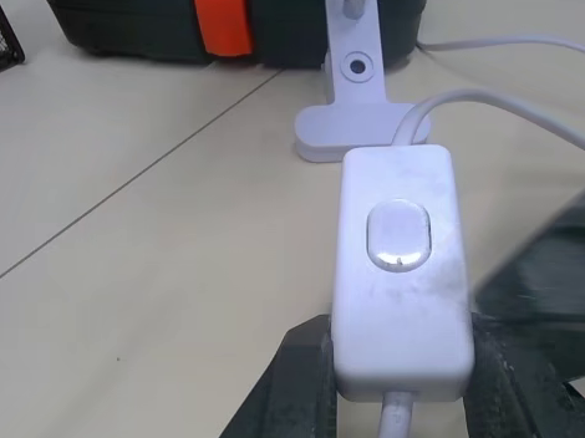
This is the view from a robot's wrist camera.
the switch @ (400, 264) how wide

12 millimeters.

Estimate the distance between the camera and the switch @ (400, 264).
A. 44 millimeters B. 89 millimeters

B.

